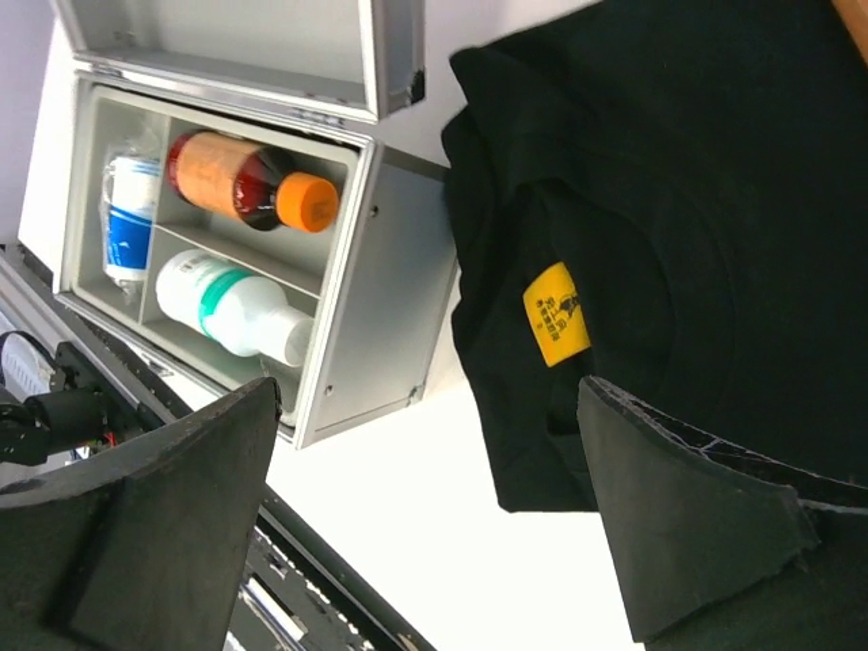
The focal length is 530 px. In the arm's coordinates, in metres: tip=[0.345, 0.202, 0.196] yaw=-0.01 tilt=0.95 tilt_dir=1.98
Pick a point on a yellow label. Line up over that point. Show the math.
Yellow label: at (552, 308)
Spot straight below the gripper: (561, 349)
Gap right in the picture ≈ -0.006 m
Gap up in the picture ≈ 0.021 m
Picture right, in the arm's axes = (cos(yaw), sin(yaw)) = (cos(-0.01), sin(-0.01)) = (1.000, -0.010)
Picture up, in the arm's axes = (-sin(yaw), cos(yaw)) = (0.010, 1.000)
Move = gap right * picture right + gap up * picture up = -0.006 * (1.000, -0.010) + 0.021 * (0.010, 1.000) = (-0.006, 0.021) m
Target = tip + move = (0.345, 0.202) + (-0.006, 0.021) = (0.339, 0.223) m
Distance to move = sqrt((-0.006)^2 + 0.021^2) = 0.022 m
Already lined up (within 0.02 m)? 0.022 >= 0.02, so no
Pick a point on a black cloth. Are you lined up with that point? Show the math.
Black cloth: at (667, 148)
Spot straight below the gripper: (561, 349)
Gap right in the picture ≈ 0.047 m
Gap up in the picture ≈ 0.097 m
Picture right, in the arm's axes = (cos(yaw), sin(yaw)) = (cos(-0.01), sin(-0.01)) = (1.000, -0.010)
Picture up, in the arm's axes = (-sin(yaw), cos(yaw)) = (0.010, 1.000)
Move = gap right * picture right + gap up * picture up = 0.047 * (1.000, -0.010) + 0.097 * (0.010, 1.000) = (0.048, 0.097) m
Target = tip + move = (0.345, 0.202) + (0.048, 0.097) = (0.393, 0.299) m
Distance to move = sqrt(0.048^2 + 0.097^2) = 0.108 m
Lined up (within 0.02 m)? 0.108 >= 0.02, so no
